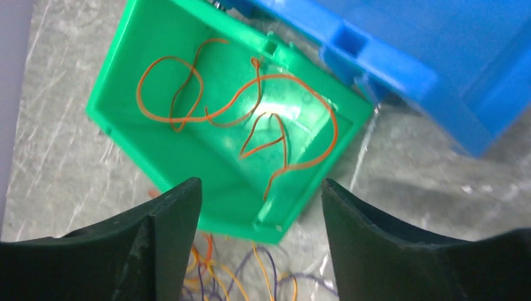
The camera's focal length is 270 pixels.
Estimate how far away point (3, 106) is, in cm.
43.6
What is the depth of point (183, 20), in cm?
22.1
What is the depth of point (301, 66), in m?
0.143
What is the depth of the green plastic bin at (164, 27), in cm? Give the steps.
Physical size ~ 18.2 cm
Edges: (113, 41), (316, 188)
Apparent size = sqrt((316 - 113)**2 + (188 - 41)**2) = 251 px
Depth = focal length * physical size / apparent size = 270 * 18.2 / 251 = 19.6 cm
